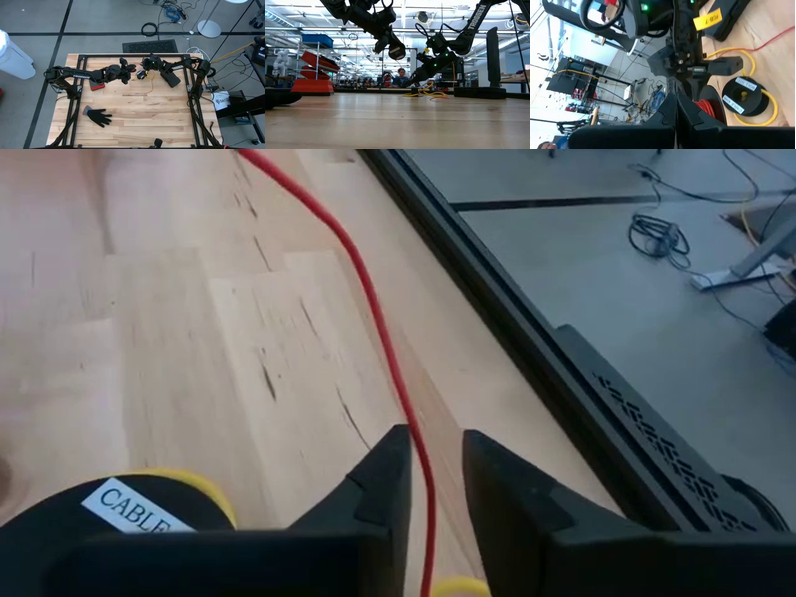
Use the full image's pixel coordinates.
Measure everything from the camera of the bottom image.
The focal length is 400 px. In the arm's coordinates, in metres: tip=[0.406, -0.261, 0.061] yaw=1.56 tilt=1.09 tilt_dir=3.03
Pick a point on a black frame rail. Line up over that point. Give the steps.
Black frame rail: at (522, 336)
Spot straight below the gripper: (393, 525)
Offset right in the image: about 0.063 m
Offset up in the image: about 0.097 m
Image right, in the arm's axes = (cos(yaw), sin(yaw)) = (cos(1.56), sin(1.56)) = (0.011, 1.000)
Image up, in the arm's axes = (-sin(yaw), cos(yaw)) = (-1.000, 0.011)
Move = offset right * image right + offset up * image up = 0.063 * (0.011, 1.000) + 0.097 * (-1.000, 0.011) = (-0.096, 0.064) m
Target = tip + move = (0.406, -0.261) + (-0.096, 0.064) = (0.310, -0.197) m
Length of the move = sqrt((-0.096)^2 + 0.064^2) = 0.115 m
Lined up before moving (within 0.02 m)? 0.115 >= 0.02, so no
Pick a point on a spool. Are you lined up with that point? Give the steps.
Spool: at (118, 510)
Spot straight below the gripper: (393, 525)
Offset right in the image: about -0.081 m
Offset up in the image: about -0.016 m, after correcting for the viewing angle (in raw pixels, the point is above the landing spot)
Image right, in the arm's axes = (cos(yaw), sin(yaw)) = (cos(1.56), sin(1.56)) = (0.011, 1.000)
Image up, in the arm's axes = (-sin(yaw), cos(yaw)) = (-1.000, 0.011)
Move = offset right * image right + offset up * image up = -0.081 * (0.011, 1.000) + (-0.016) * (-1.000, 0.011) = (0.015, -0.081) m
Target = tip + move = (0.406, -0.261) + (0.015, -0.081) = (0.421, -0.342) m
Length of the move = sqrt(0.015^2 + (-0.081)^2) = 0.082 m
Lined up (within 0.02 m)? 0.082 >= 0.02, so no
